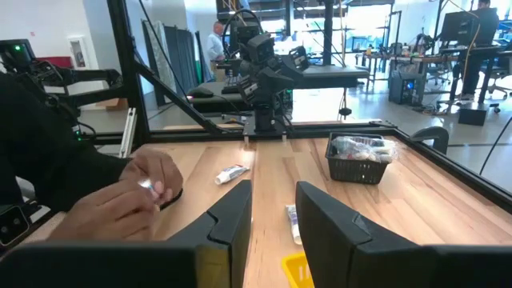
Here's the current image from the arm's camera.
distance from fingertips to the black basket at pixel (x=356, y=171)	40.6 centimetres
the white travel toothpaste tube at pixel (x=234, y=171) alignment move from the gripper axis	left 5.2 centimetres, then down 18.3 centimetres
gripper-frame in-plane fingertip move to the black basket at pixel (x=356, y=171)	right 17.6 centimetres, then down 15.5 centimetres
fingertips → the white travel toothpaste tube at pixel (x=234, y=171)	43.3 centimetres
